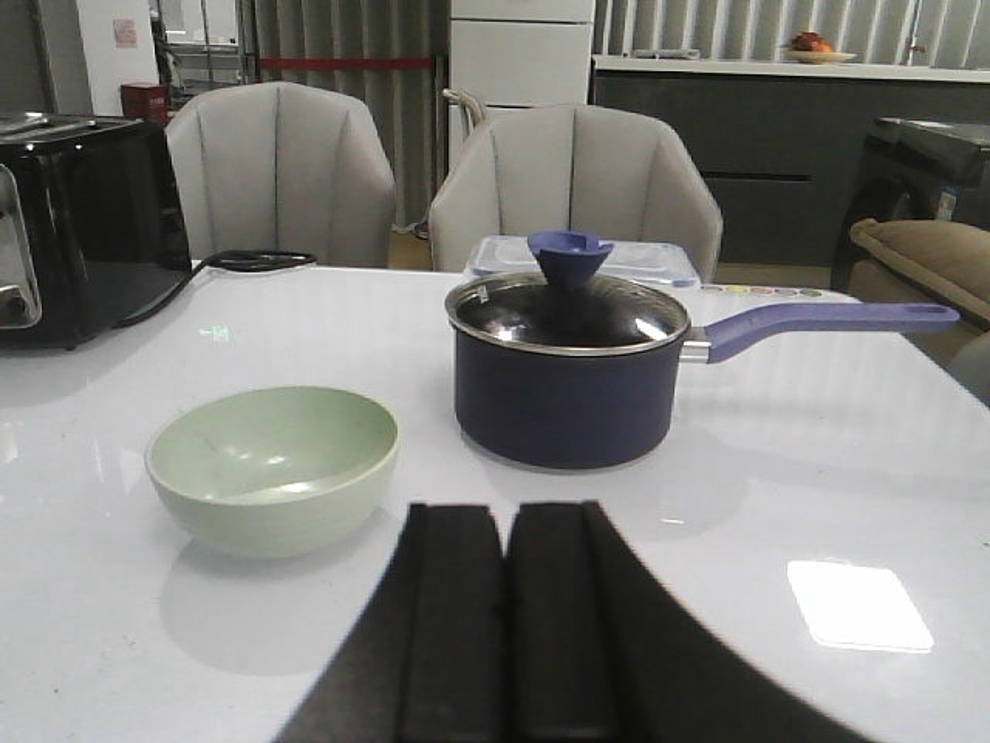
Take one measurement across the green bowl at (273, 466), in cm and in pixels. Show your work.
Real size ≈ 12.3 cm
Edge pixels: (147, 472), (392, 472)
Size in the image = 392 − 147 = 245 px
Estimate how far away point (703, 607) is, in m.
0.393
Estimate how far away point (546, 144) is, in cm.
135.4
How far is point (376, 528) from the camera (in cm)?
44.9
